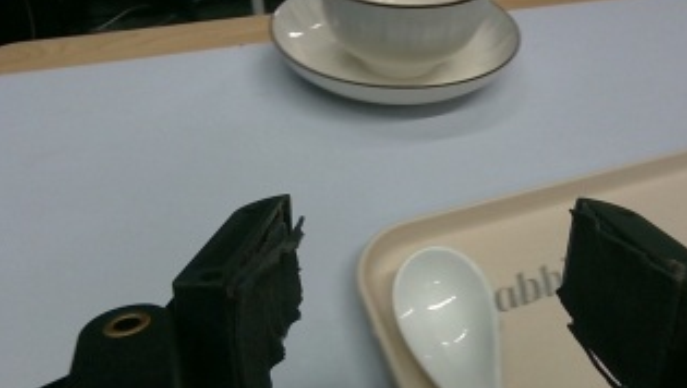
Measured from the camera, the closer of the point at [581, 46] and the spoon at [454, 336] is the spoon at [454, 336].
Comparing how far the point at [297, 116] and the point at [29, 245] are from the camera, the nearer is the point at [29, 245].
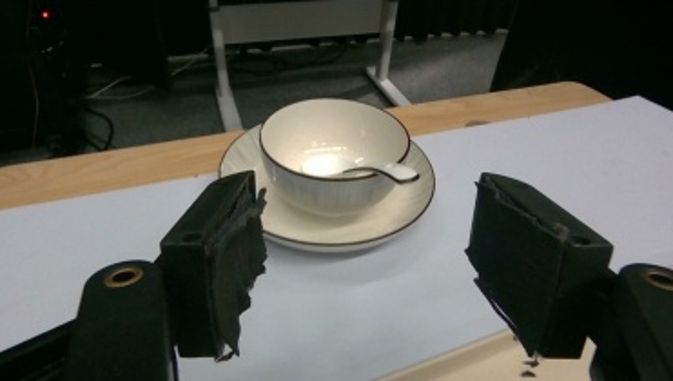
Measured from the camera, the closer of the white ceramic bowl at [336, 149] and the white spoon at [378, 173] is the white spoon.
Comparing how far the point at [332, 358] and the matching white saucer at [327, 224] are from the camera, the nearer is the point at [332, 358].
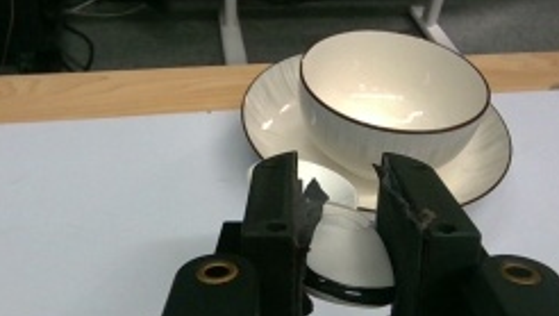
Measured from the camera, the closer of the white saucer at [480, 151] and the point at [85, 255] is the point at [85, 255].
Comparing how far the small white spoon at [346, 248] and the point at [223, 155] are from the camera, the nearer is the small white spoon at [346, 248].
